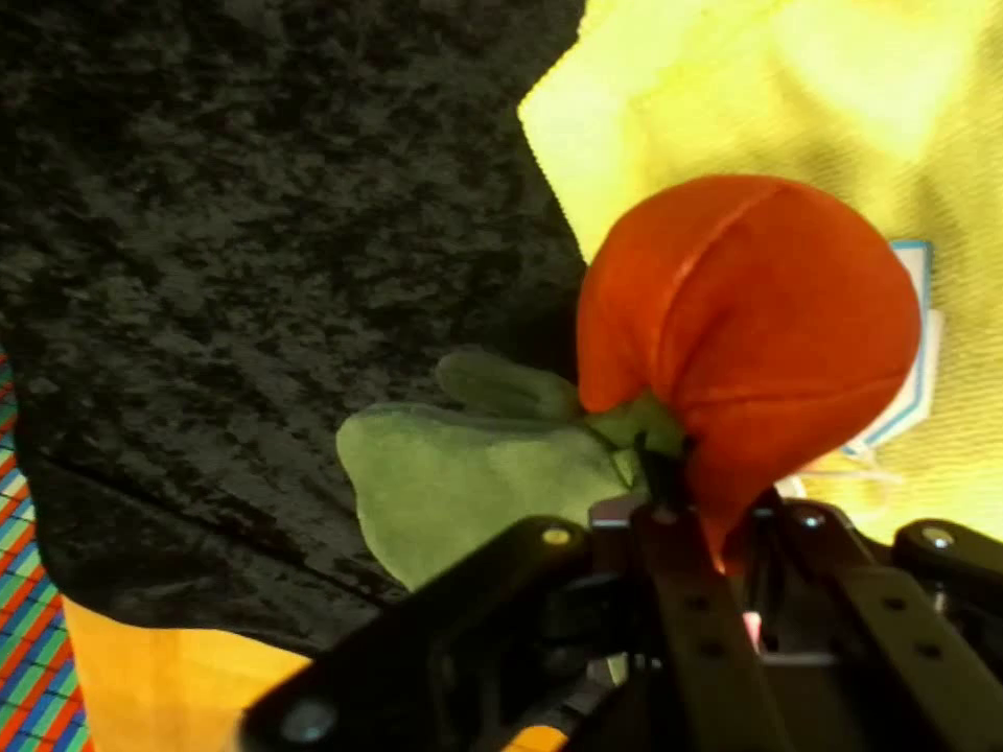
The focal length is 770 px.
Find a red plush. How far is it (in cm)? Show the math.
Position in the image: (752, 316)
Edge pixels: (659, 397), (860, 217)
Apparent span = √((860 - 659)² + (397 - 217)²) = 270 px
True span ≈ 5.0 cm
Depth = focal length · true span / apparent span = 770 · 5.0 / 270 = 14.3 cm
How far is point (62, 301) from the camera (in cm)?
29.1
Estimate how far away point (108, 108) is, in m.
0.240
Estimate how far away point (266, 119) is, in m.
0.235
